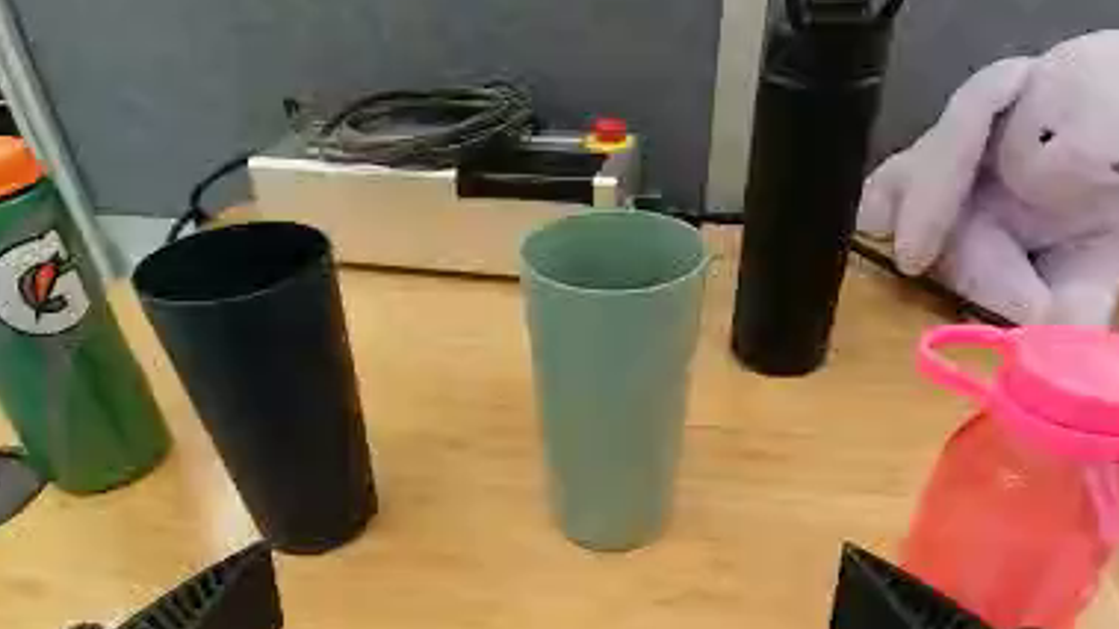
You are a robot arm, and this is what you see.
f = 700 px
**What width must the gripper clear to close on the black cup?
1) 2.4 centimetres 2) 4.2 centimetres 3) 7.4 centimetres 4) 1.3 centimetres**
3

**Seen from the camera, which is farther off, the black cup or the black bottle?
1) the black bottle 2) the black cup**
1

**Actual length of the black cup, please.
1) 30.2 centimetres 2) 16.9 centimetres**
2

